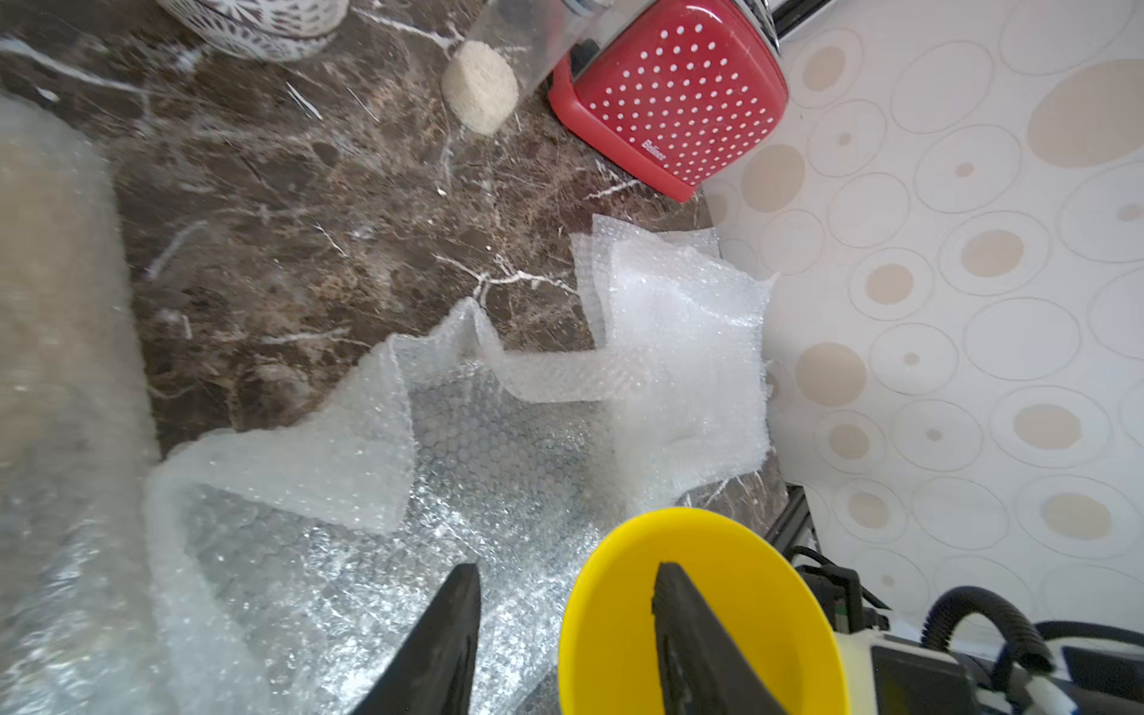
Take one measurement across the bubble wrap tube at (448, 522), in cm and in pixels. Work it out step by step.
Real span ≈ 66.1 cm
Opposite edges: (172, 676), (759, 349)
Apparent span = sqrt((759 - 172)^2 + (676 - 349)^2) = 672 px
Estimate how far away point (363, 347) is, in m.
0.269
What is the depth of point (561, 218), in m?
0.439
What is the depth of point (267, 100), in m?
0.261
